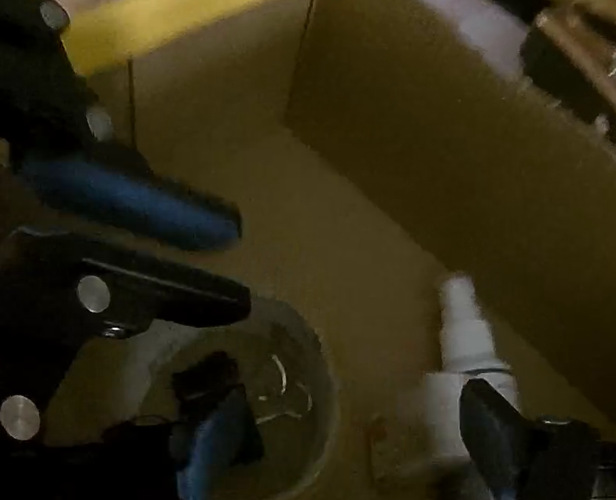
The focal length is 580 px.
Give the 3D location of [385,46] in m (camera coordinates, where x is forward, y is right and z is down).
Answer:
(0.230, 0.031, -0.084)

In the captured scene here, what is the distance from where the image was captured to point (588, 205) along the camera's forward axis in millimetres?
199

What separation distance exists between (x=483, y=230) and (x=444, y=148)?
0.131 ft

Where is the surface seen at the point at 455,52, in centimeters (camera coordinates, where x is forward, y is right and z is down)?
(20.6, 5.4, -7.4)

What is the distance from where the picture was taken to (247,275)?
0.263 m

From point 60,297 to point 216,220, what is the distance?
47 millimetres

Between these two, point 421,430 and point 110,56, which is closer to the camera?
point 110,56

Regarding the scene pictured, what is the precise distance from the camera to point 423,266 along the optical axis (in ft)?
0.913

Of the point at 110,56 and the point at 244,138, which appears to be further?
the point at 244,138

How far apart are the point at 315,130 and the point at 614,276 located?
0.163 metres

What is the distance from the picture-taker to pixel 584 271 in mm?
215

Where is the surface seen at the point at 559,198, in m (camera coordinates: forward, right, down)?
(0.206, 0.095, -0.020)

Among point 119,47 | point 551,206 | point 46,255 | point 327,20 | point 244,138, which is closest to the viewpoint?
point 46,255

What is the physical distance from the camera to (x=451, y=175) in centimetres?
24.2

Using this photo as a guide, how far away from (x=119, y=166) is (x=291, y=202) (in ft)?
0.581

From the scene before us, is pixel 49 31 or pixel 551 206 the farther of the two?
pixel 551 206

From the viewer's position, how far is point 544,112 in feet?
0.632

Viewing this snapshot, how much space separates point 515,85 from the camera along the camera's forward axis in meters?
0.196

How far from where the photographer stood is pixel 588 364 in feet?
0.773

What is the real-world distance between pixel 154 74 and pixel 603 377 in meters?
0.226

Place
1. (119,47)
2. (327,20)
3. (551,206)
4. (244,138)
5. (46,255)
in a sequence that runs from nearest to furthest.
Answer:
(46,255) → (119,47) → (551,206) → (327,20) → (244,138)

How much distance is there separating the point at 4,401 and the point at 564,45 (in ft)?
1.185

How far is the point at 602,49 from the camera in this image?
328mm
